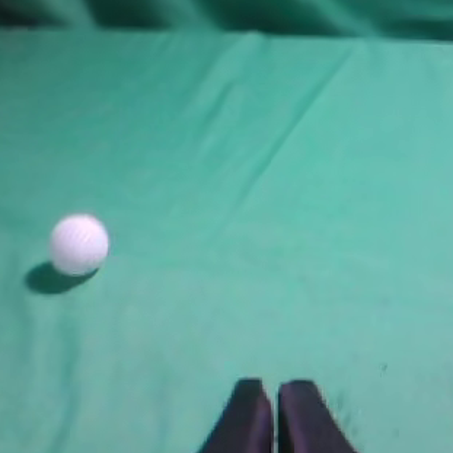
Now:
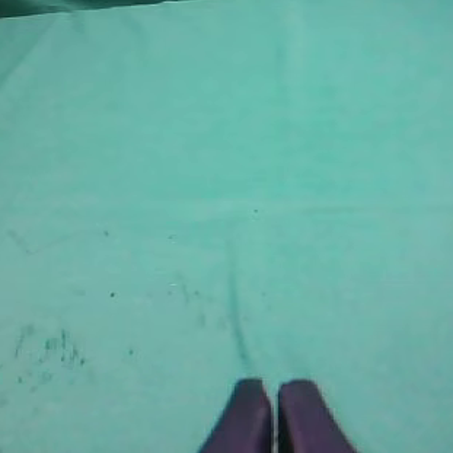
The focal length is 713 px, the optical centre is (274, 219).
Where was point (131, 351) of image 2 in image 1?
[397, 433]
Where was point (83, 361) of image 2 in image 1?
[355, 430]
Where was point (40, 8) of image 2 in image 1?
[342, 31]
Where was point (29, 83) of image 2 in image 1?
[326, 116]
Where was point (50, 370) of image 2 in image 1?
hidden
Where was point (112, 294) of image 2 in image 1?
[384, 367]
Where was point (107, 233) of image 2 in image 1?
[384, 299]
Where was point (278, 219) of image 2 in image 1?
out of view
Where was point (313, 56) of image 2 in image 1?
out of view
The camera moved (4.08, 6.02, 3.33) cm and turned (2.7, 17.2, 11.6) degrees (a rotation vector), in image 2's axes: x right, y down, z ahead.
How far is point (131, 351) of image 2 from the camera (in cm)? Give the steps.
Same point in image 1: (397, 433)
Lens distortion: small
Corrected for the turn = (397, 433) rotated by (-2.7, -17.2, -11.6) degrees = (227, 459)
Disparity in y = 459 - 351 = 108 px
Pixels from centre = 459 - 219 = 240 px
Depth = (focal length * move down - pixels from centre * move ahead) / disparity = (713 * 6.02 - 240 * 3.33) / 108 = (4292.26 - 799.2) / 108 = 3493.06 / 108 = 32.3 cm
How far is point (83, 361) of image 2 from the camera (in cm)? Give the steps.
Same point in image 1: (355, 430)
Lens distortion: small
Corrected for the turn = (355, 430) rotated by (-2.7, -17.2, -11.6) degrees = (186, 468)
Disparity in y = 468 - 361 = 107 px
Pixels from centre = 468 - 219 = 249 px
Depth = (focal length * move down - pixels from centre * move ahead) / disparity = (713 * 6.02 - 249 * 3.33) / 107 = (4292.26 - 829.17) / 107 = 3463.09 / 107 = 32.4 cm
